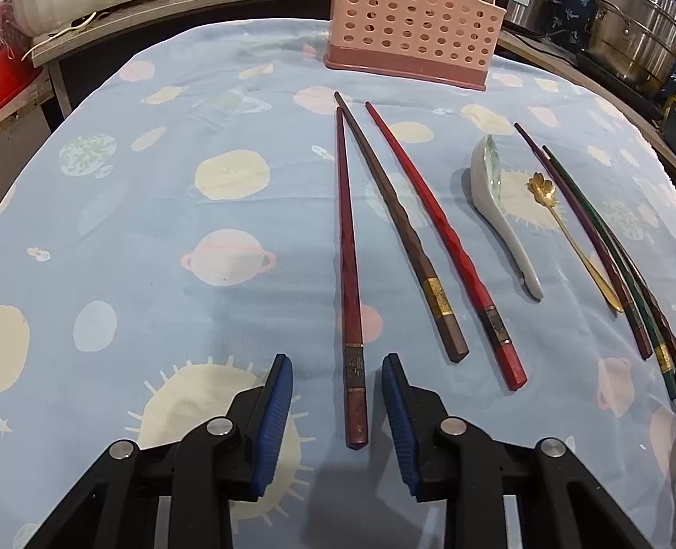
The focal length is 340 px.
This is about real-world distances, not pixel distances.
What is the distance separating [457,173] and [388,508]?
202 millimetres

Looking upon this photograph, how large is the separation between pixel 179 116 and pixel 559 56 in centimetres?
92.0

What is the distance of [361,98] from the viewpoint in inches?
10.41

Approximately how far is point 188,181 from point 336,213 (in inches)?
3.61

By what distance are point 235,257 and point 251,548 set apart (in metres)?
0.126

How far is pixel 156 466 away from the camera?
65 mm

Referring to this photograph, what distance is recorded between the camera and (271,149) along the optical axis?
0.681 feet

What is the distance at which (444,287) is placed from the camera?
158mm

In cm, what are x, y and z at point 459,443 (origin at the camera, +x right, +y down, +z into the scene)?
(2.9, 4.0, 6.9)

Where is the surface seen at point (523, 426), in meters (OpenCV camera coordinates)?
(0.079, 0.065, 0.118)

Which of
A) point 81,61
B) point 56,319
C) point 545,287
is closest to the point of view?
point 56,319

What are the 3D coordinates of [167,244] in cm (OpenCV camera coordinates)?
(-8.7, -1.6, 15.6)

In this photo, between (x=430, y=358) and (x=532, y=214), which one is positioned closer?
(x=430, y=358)

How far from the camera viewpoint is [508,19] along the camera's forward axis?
69.3cm

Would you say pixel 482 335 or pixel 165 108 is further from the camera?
pixel 165 108

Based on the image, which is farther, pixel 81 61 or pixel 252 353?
pixel 81 61

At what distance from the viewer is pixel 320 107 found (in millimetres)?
247

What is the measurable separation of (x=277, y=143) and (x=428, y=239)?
0.389 ft

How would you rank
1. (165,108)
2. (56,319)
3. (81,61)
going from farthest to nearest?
(81,61), (165,108), (56,319)

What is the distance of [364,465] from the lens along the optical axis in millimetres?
107

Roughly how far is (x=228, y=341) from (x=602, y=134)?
0.474 m

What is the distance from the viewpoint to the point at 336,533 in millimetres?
91

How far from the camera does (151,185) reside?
179mm
